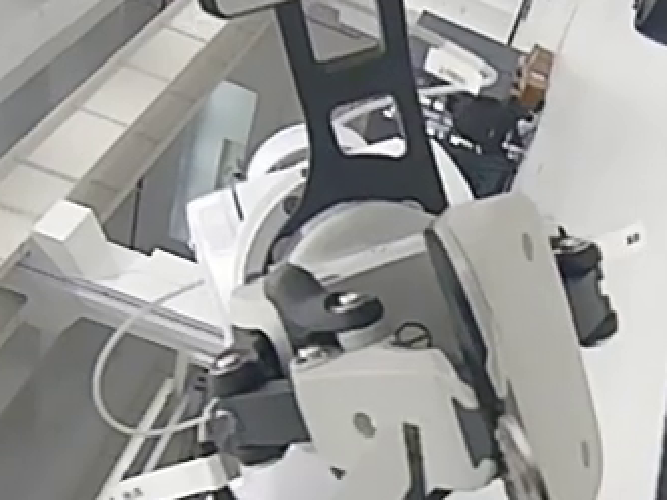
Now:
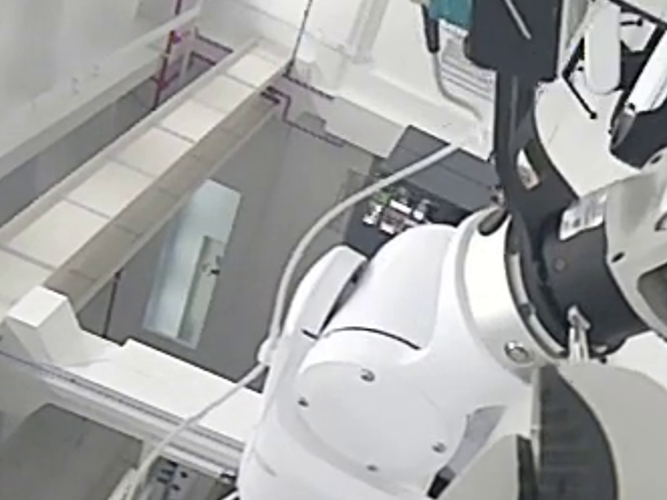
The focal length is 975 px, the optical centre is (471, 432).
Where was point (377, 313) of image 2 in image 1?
moved
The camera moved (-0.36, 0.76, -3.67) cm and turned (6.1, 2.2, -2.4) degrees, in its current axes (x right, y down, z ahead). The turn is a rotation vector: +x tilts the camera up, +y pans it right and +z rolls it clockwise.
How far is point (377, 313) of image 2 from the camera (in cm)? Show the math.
In image 1: it moved, so can't triangulate
Depth by eye ≈ 40.4 cm
